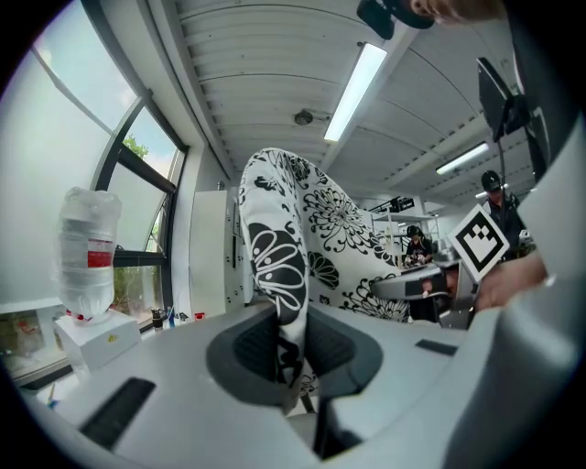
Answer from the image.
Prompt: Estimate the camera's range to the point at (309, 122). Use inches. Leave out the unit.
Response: 48.0

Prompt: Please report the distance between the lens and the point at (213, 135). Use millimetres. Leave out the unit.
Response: 1477

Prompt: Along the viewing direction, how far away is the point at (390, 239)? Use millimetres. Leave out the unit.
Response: 2555

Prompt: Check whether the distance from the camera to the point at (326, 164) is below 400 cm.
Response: Yep.

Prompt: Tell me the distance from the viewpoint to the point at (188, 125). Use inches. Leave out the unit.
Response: 43.4

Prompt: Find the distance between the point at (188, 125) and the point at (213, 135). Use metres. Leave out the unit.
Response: 0.408

